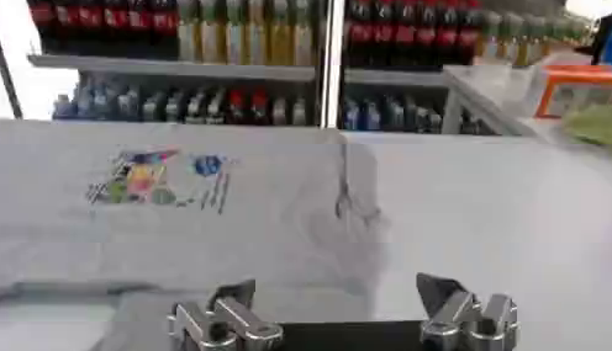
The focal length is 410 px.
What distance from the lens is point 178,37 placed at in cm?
133.4

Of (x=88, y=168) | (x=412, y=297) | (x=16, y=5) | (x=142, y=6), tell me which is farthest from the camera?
(x=16, y=5)

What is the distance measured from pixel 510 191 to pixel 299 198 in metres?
0.269

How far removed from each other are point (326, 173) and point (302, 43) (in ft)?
2.968

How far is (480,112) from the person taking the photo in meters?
0.983

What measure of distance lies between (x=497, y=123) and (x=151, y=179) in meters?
0.734

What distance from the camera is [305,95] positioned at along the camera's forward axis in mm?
1537

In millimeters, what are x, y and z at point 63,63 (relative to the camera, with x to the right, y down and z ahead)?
(-751, -346, 1329)

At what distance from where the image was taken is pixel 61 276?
1.104 feet

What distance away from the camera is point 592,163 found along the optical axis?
1.961 ft

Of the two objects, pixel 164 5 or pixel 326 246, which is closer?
pixel 326 246

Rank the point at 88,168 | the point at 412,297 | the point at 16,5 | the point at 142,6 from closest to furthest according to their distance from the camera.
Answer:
the point at 412,297, the point at 88,168, the point at 142,6, the point at 16,5

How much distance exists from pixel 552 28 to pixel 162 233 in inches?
56.50

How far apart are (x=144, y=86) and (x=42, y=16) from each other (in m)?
0.366

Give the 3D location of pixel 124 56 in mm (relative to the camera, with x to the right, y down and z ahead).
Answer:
(-565, -371, 1329)

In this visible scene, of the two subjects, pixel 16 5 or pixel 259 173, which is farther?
pixel 16 5

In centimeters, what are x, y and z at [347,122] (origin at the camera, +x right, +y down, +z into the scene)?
(14.5, -18.1, 142.4)

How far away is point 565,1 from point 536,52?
451mm

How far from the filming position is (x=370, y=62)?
54.01 inches

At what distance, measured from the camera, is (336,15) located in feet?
3.792

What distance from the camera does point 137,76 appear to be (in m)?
1.562

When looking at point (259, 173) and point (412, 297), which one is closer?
point (412, 297)

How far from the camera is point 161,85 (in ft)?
5.212
